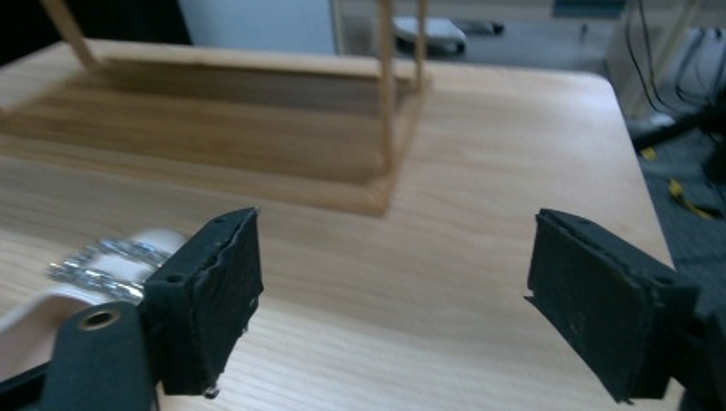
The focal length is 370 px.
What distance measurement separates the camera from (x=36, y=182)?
332 mm

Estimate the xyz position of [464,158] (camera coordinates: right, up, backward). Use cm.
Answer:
(8.7, 3.9, -31.5)

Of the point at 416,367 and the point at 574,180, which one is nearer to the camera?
the point at 416,367

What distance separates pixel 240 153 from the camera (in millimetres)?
335

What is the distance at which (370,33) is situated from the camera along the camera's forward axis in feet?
5.73

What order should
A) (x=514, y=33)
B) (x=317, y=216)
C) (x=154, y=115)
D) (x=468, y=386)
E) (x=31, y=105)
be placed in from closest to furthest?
(x=468, y=386)
(x=317, y=216)
(x=154, y=115)
(x=31, y=105)
(x=514, y=33)

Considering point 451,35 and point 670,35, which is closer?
point 670,35

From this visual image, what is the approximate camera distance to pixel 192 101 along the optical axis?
0.41 metres

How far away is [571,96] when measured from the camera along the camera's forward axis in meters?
0.38

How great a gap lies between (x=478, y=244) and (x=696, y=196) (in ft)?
3.91

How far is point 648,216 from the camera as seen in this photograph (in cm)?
25.6

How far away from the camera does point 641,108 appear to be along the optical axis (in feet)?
4.36

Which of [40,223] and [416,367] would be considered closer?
[416,367]

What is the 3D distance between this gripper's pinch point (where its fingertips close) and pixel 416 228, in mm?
152

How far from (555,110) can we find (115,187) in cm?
41.1

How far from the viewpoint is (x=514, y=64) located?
1673 millimetres

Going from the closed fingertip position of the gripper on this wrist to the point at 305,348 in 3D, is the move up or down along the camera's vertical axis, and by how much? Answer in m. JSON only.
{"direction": "down", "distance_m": 0.072}

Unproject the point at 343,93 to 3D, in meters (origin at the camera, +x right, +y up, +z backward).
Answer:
(-0.021, 0.122, -0.405)

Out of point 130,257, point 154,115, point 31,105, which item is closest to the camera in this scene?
point 130,257

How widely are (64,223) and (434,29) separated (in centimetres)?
181.9

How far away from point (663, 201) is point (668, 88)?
2.305ft

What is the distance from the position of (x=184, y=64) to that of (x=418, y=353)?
0.48m

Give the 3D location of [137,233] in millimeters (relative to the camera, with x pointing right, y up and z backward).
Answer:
(-168, -21, -276)

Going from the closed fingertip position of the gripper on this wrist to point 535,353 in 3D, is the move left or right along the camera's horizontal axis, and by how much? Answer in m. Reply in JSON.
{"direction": "right", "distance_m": 0.081}

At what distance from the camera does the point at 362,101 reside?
39.0 centimetres

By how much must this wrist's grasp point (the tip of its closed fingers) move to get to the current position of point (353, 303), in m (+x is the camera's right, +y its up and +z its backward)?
(-0.014, -0.052, -0.109)

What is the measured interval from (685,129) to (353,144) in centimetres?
128.4
